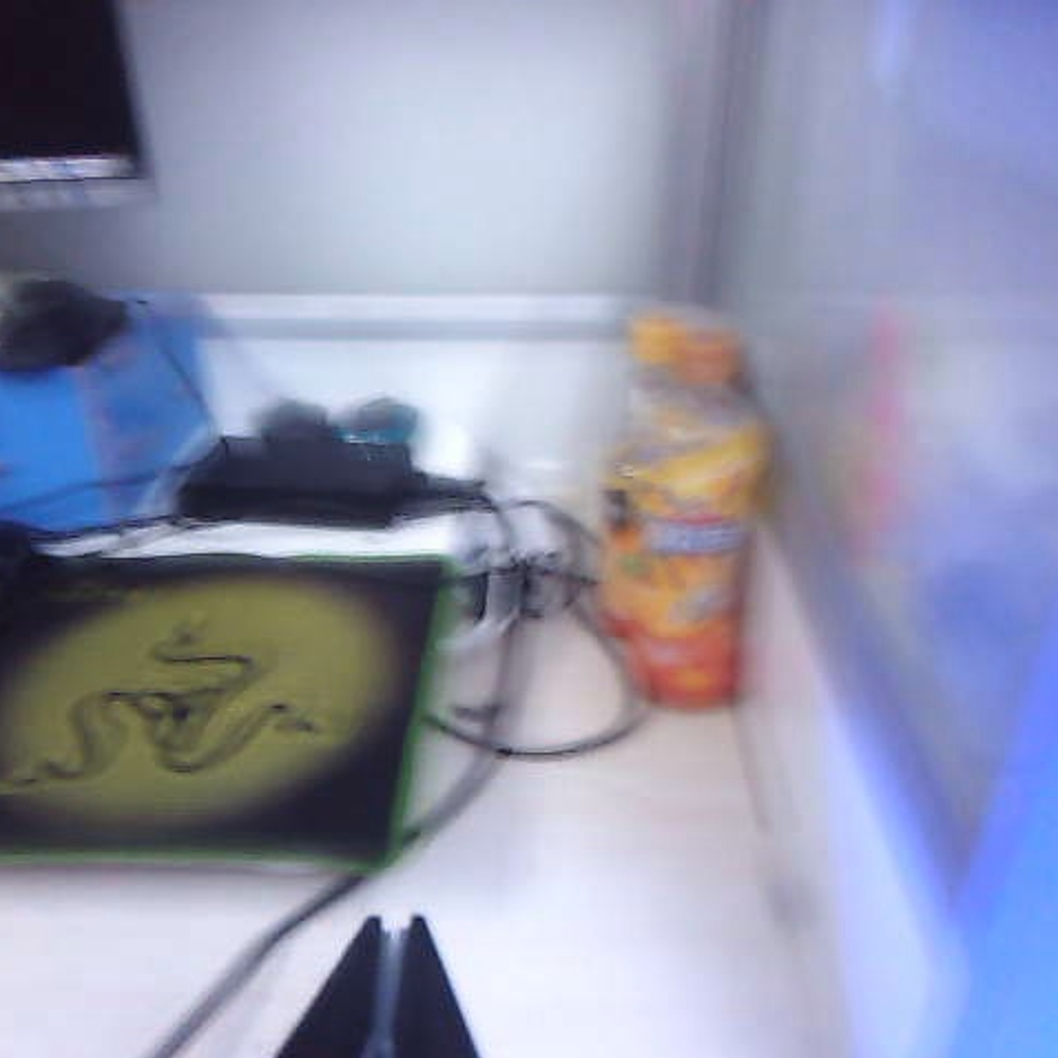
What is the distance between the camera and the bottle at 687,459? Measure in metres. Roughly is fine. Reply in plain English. The bottle at 687,459 is at a depth of 0.56 m.
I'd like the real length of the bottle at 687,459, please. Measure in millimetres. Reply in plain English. The real-world length of the bottle at 687,459 comes to approximately 233 mm.
